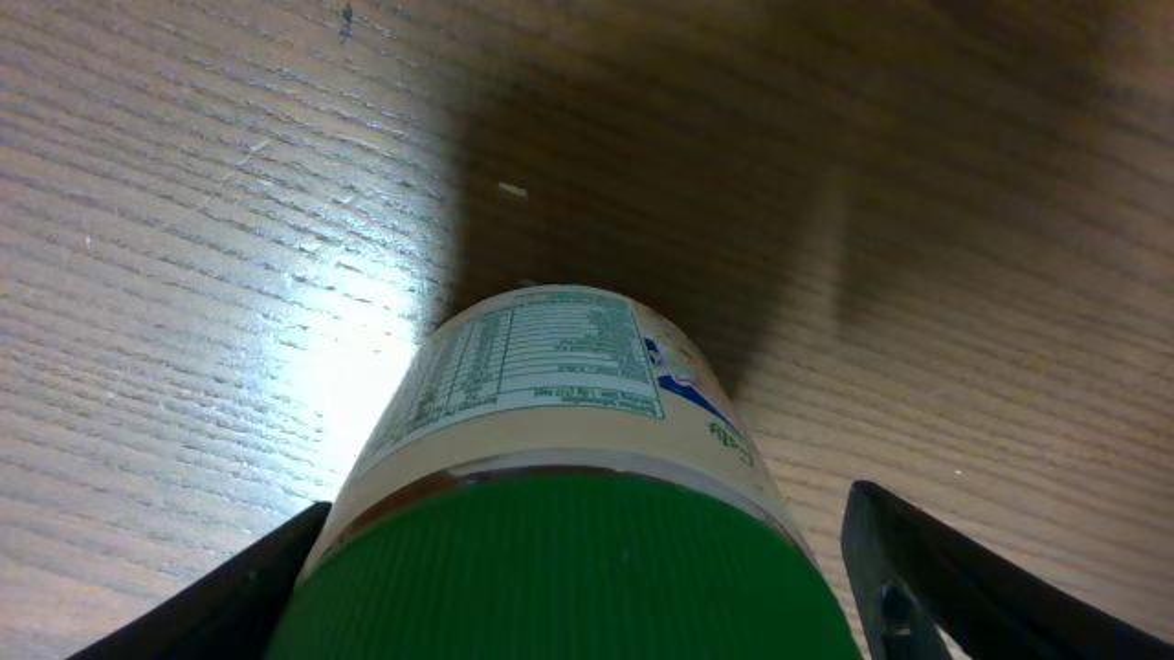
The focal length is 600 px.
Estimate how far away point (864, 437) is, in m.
0.13
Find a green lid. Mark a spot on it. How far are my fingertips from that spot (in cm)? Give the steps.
Where the fingertips would meet: at (580, 545), depth ≈ 9.5 cm
Green lid: at (584, 565), depth ≈ 5.3 cm
Forward = object depth − fingertip depth = 5.3 − 9.5 = -4.2 cm
Right of the fingertips ≈ 0.0 cm
Down from the fingertips ≈ -1.4 cm
Total distance = √(forward² + right² + down²) = √((-4.2)² + 0.0² + (-1.4)²) = 4.4 cm
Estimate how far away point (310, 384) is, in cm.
12.3
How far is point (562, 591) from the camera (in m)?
0.05
